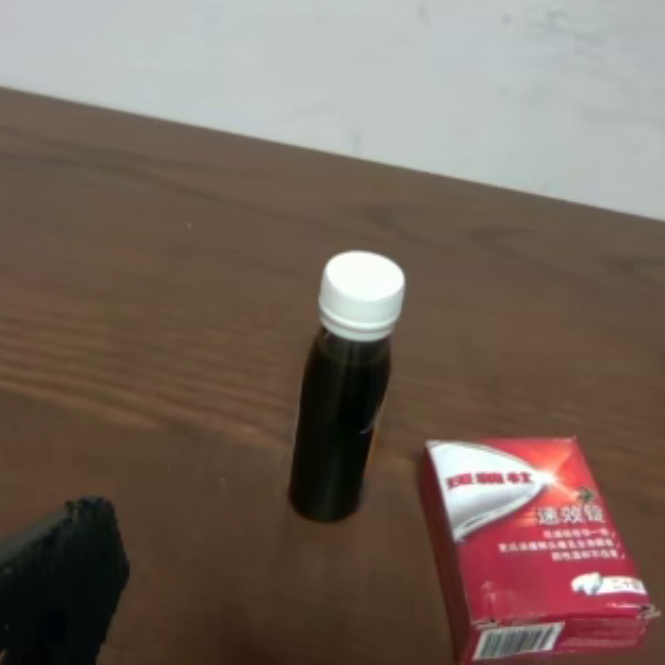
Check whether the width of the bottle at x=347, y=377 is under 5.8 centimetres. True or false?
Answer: true
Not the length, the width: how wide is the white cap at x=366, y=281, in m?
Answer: Approximately 0.028 metres.
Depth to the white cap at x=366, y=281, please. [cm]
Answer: 23.9 centimetres or so.
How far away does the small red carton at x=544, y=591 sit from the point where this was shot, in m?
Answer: Maybe 0.244 metres.
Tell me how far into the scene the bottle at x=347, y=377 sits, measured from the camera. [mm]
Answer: Approximately 250 millimetres.
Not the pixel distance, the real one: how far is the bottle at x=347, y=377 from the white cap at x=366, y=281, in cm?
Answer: About 3.7 centimetres.
